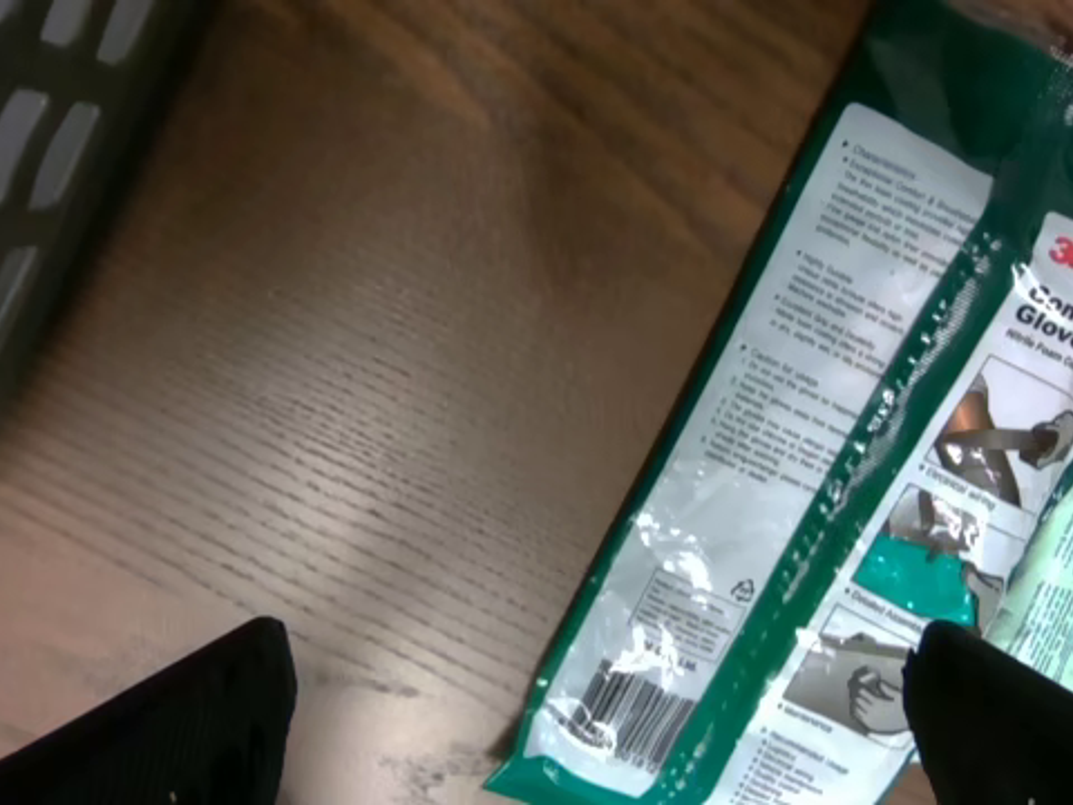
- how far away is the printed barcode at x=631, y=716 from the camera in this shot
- Approximately 9.9 in
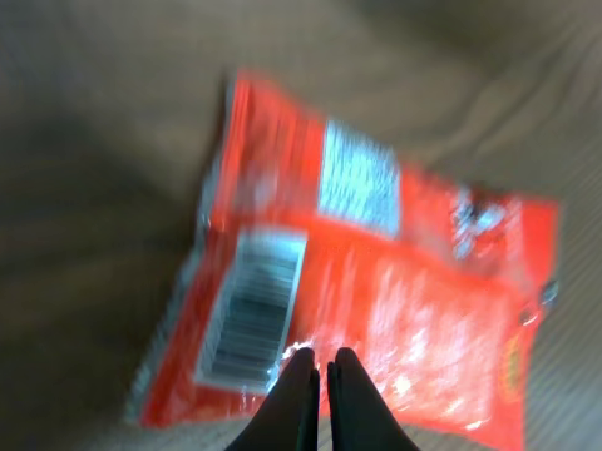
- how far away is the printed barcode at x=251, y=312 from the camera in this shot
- Approximately 4.9 in
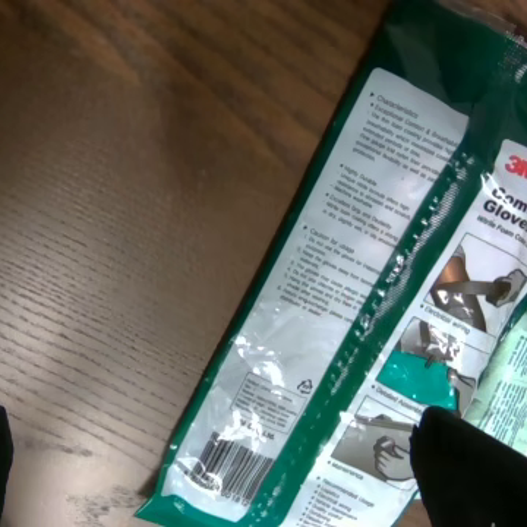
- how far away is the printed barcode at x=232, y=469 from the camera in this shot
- Approximately 9.9 in
